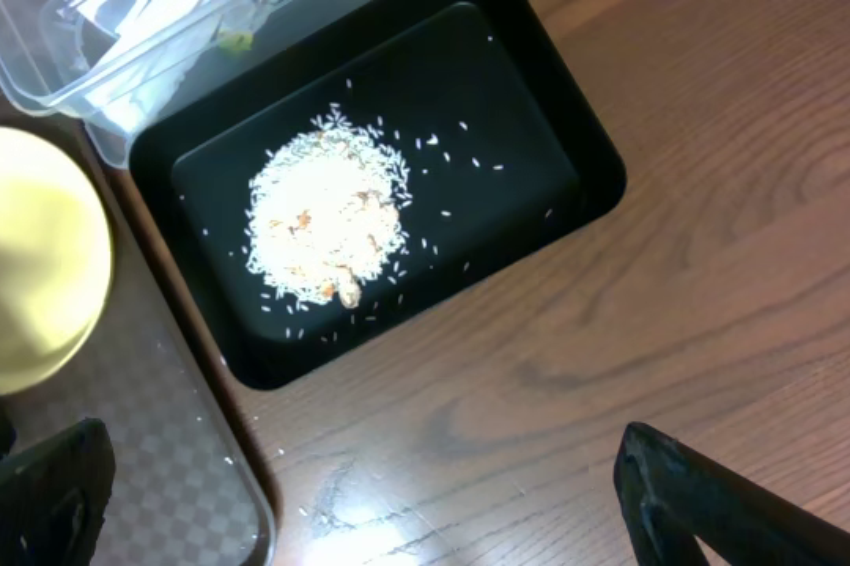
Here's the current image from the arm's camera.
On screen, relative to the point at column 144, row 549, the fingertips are higher.
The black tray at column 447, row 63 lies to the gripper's right.
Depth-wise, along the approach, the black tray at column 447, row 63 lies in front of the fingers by 0.311 metres.
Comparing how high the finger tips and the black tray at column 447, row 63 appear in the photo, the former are lower.
